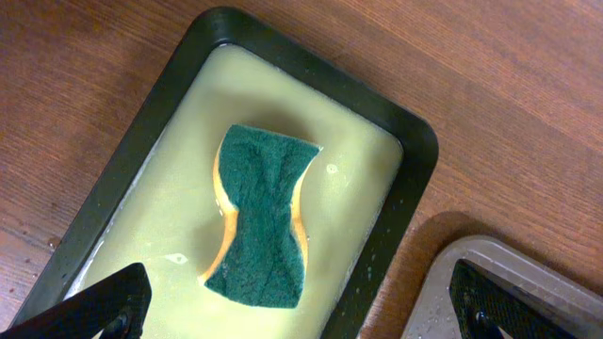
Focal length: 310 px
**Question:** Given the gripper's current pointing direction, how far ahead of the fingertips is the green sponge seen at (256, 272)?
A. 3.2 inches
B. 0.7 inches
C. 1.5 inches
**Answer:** A

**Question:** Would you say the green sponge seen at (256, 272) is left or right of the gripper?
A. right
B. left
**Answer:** B

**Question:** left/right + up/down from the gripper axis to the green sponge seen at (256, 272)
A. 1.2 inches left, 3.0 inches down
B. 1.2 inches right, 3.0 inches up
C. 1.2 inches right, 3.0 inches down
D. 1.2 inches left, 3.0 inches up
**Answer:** A

